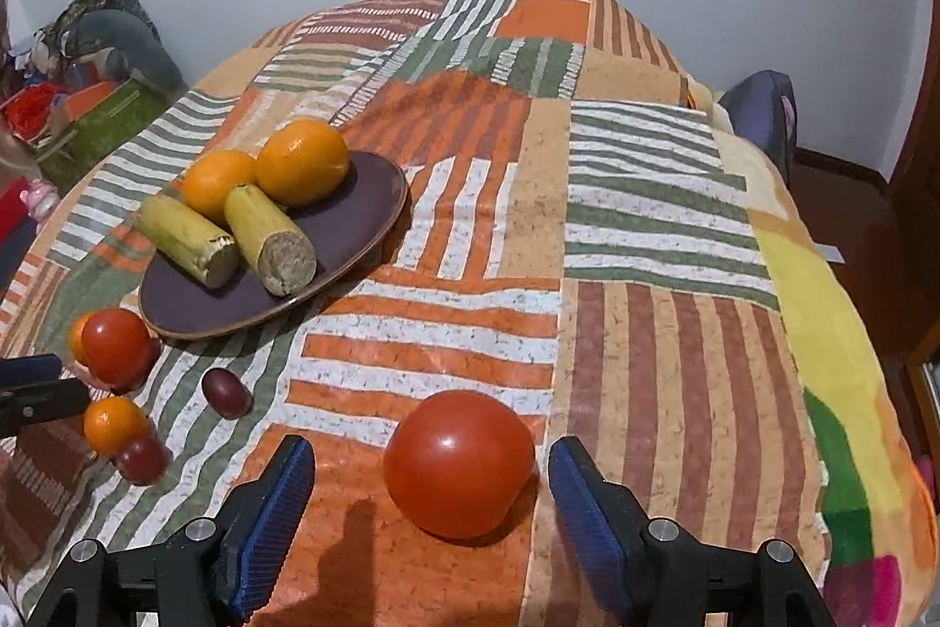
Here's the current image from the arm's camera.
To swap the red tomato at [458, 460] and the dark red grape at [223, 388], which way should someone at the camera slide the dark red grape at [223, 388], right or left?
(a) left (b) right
(b)
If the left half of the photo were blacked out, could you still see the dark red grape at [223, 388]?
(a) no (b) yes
(a)
